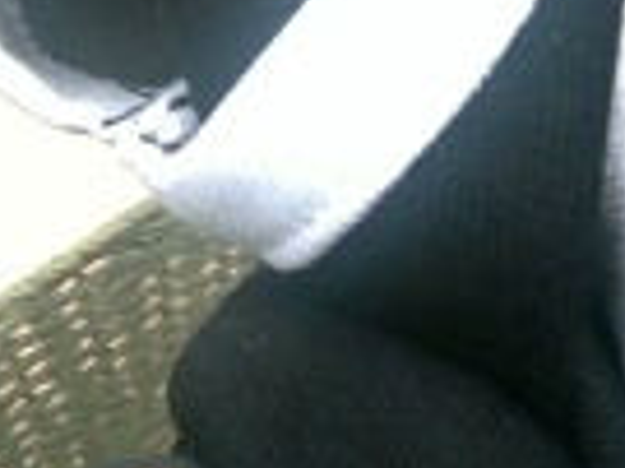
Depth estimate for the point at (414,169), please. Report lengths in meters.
0.066 m

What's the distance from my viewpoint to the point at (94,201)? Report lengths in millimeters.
468 mm

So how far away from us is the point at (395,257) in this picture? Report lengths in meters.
0.068 m

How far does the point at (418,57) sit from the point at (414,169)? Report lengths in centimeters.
0.7 cm

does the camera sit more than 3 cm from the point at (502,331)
yes

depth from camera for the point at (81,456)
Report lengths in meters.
0.360 m

